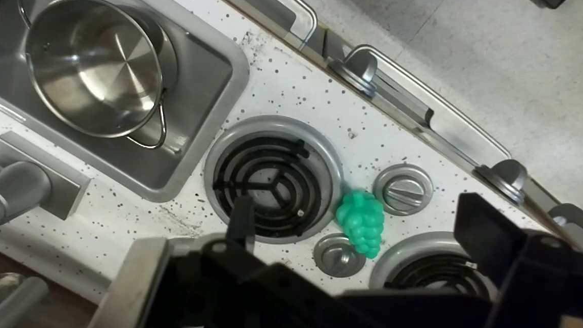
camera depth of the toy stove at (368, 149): 341 millimeters.
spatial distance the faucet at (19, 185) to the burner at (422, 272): 395 millimeters.
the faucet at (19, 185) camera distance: 352 millimeters.
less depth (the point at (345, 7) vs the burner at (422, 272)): The burner at (422, 272).
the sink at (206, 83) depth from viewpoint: 348 millimeters.
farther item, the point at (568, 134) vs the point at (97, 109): The point at (568, 134).
